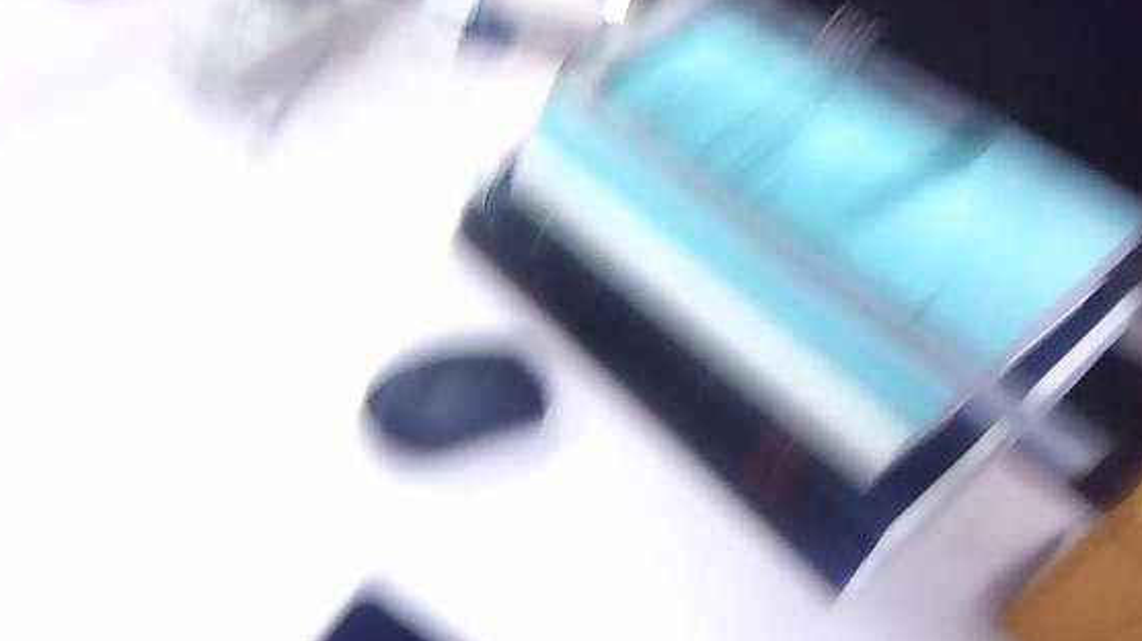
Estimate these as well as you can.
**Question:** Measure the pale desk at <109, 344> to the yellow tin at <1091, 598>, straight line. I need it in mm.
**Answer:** roughly 491 mm

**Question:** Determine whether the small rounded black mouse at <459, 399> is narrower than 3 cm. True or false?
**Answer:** false

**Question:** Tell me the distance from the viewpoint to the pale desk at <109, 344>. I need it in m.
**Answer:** roughly 0.531 m

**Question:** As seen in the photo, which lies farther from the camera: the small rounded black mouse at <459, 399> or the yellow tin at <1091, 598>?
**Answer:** the small rounded black mouse

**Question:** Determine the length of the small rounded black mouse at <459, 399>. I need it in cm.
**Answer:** roughly 8.5 cm

